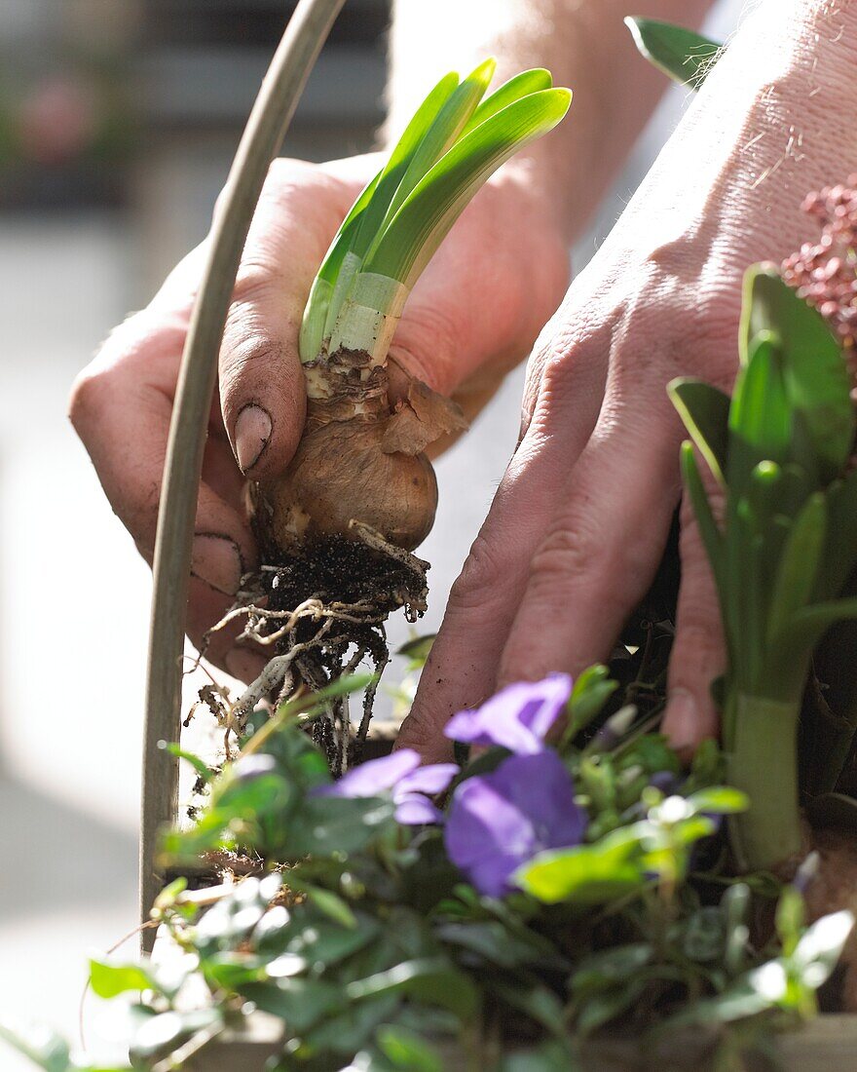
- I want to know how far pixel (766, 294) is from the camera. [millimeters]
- I'd say 262 mm.
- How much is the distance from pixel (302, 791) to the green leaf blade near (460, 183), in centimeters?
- Looks like 14.3 cm.
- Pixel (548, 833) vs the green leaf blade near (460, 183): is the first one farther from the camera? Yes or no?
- no
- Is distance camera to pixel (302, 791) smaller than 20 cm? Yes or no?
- no
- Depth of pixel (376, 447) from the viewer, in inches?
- Roughly 14.9 in from the viewpoint.
